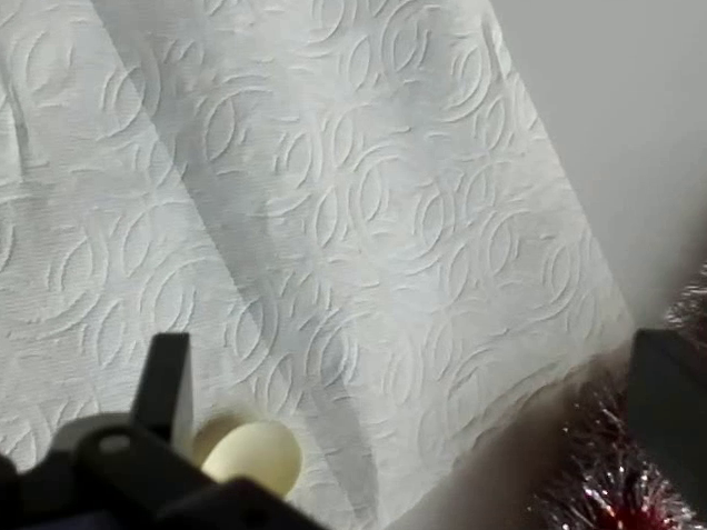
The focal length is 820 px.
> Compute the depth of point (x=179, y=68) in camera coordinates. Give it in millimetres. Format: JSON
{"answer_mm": 320}
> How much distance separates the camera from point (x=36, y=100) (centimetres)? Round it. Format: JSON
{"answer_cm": 30}
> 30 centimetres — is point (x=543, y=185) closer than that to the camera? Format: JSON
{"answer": false}
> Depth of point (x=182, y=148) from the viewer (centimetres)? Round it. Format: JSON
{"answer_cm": 32}
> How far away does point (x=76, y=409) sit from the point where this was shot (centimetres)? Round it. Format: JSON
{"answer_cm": 29}
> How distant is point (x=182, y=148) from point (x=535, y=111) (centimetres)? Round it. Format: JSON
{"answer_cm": 17}
